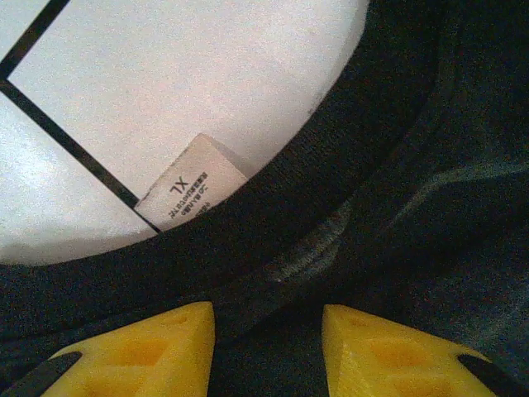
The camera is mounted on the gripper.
Assume the size label stays where it is. Does the gripper need to move right to align with it?
A: Yes
B: No
B
To narrow the gripper's gap from the collar, is a move to the left or to the right needed?
A: left
B: right
B
